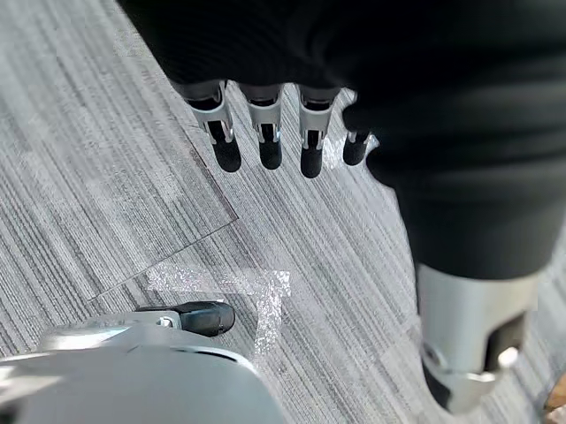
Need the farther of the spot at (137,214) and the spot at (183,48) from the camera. The spot at (137,214) is the farther one.
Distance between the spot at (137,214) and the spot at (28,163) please Just about 221 millimetres.
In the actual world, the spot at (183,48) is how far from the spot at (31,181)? About 642 millimetres apart.
